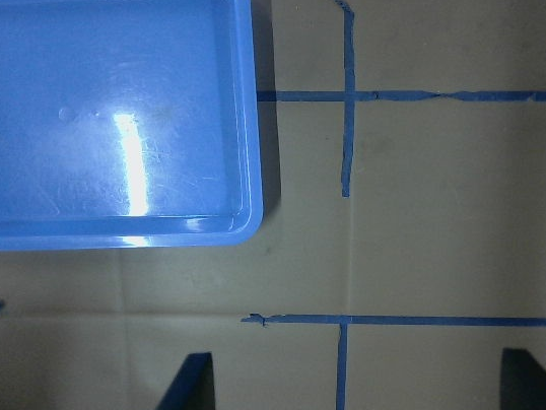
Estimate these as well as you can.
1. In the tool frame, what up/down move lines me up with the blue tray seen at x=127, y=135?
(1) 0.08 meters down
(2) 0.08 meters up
(2)
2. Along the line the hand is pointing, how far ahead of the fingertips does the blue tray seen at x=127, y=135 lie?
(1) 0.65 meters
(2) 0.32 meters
(2)
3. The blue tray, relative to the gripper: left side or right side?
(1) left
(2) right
(1)
